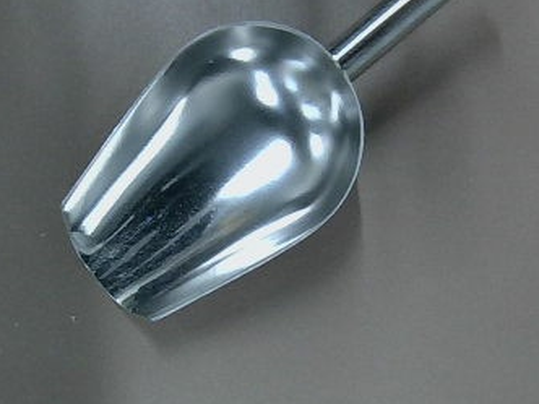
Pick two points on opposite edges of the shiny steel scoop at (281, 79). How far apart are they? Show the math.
Physical size ≈ 7.8 cm
Edges: (220, 28), (361, 145)
Size in the image = sqrt((361 - 220)^2 + (145 - 28)^2) = 183 px
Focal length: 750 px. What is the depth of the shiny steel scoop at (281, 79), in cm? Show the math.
Distance = focal length * physical size / size in the image = 750 * 7.8 / 183 = 32.0 cm
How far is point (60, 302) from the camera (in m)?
0.359
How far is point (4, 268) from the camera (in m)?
0.360
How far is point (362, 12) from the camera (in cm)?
35.9
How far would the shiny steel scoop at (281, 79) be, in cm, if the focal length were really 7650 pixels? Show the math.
Distance = focal length * physical size / size in the image = 7650 * 7.8 / 183 = 326.1 cm
